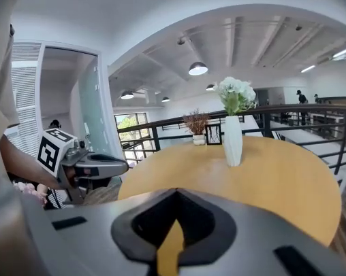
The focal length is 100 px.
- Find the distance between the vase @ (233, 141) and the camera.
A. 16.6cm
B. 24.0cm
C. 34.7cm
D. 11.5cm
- C. 34.7cm
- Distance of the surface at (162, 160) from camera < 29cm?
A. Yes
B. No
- B. No
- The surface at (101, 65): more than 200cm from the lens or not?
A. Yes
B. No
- B. No
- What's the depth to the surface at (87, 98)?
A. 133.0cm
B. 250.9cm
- A. 133.0cm
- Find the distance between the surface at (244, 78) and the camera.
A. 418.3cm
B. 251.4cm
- A. 418.3cm
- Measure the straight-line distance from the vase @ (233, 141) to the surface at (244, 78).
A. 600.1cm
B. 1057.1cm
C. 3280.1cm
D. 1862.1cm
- A. 600.1cm
